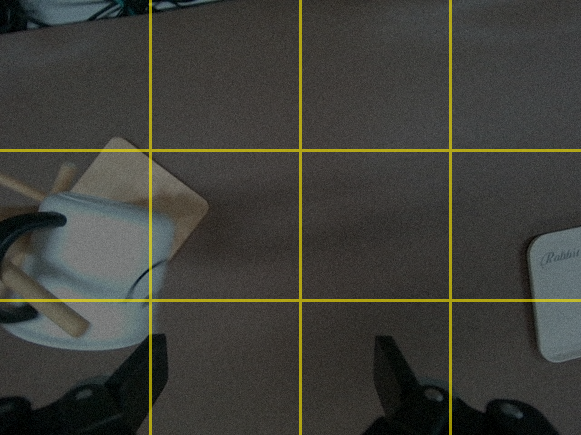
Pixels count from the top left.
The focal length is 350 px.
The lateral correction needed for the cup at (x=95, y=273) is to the left.
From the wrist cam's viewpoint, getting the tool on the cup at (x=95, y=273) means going up.
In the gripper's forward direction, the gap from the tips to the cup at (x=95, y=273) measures 56 mm.
